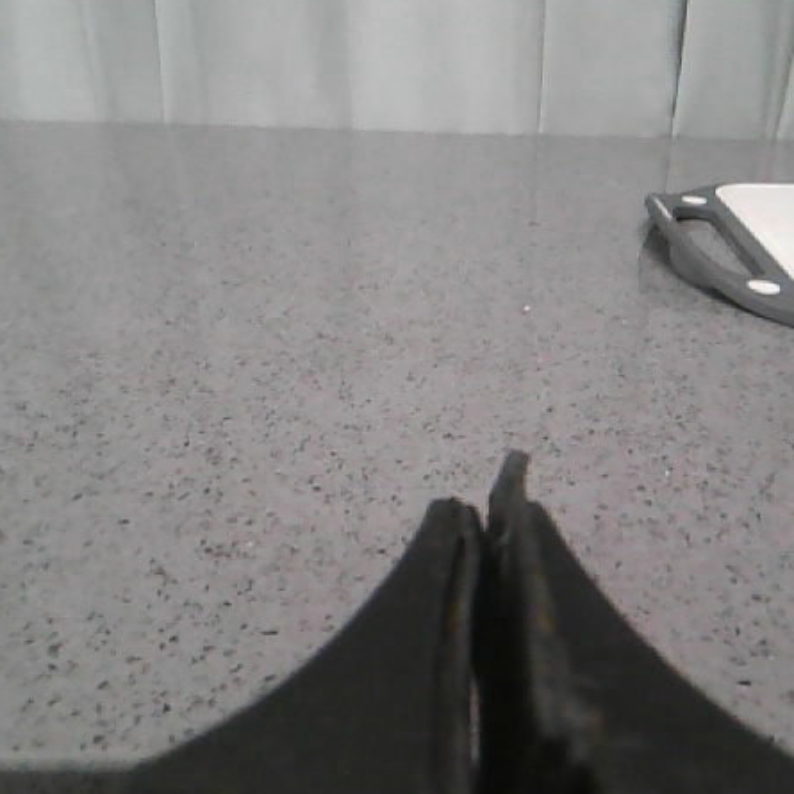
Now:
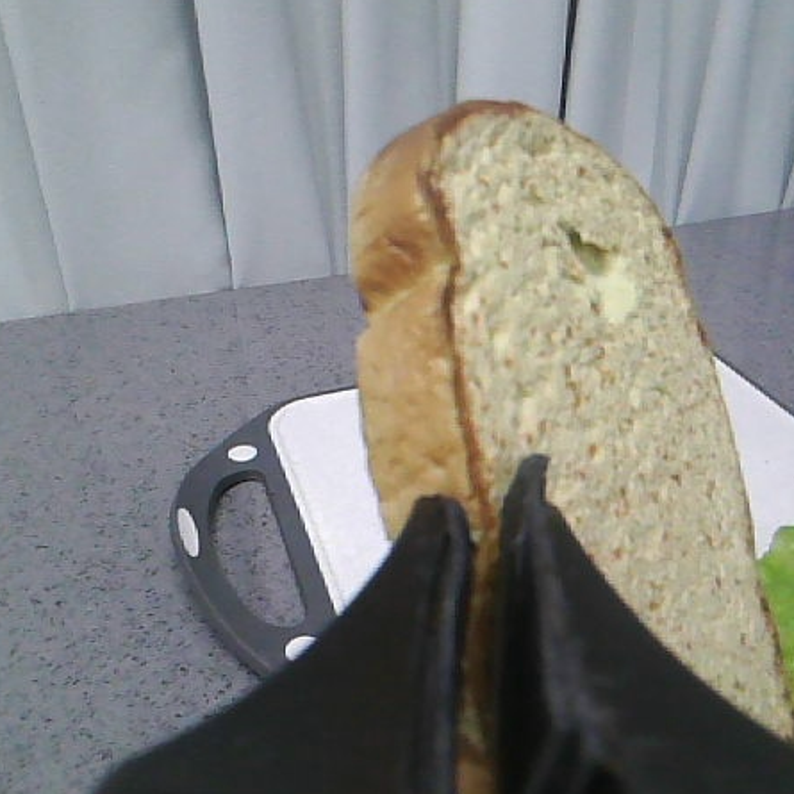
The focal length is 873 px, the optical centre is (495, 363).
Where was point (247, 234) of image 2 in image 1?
[695, 84]
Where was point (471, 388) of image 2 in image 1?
out of view
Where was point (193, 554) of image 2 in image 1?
[666, 218]
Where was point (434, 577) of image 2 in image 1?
on the gripper
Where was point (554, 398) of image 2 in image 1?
out of view
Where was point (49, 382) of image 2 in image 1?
[527, 161]
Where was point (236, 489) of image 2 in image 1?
[687, 222]
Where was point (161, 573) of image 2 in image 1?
[627, 245]
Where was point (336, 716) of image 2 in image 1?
on the gripper
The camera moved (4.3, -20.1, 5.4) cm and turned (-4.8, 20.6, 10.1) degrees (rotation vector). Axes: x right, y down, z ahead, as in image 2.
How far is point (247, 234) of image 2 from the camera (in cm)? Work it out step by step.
In image 1: (695, 84)
Lens distortion: small
With the camera's turn undone = (695, 84) rotated by (4.8, -20.6, -10.1) degrees = (320, -1)
Shift in y = -1 - 234 = -235 px
Pixels from centre = -1 - 363 = -364 px
Depth = (focal length · move down - pixels from centre · move ahead) / shift = (873 · (-20.1) - (-364) · 5.4) / (-235) = (-17547.3 - (-1965.6)) / (-235) = -15581.7 / (-235) = 66.3 cm
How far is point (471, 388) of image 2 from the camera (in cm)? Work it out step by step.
In image 1: out of view, so can't triangulate
Depth by eye ≈ 12.4 cm
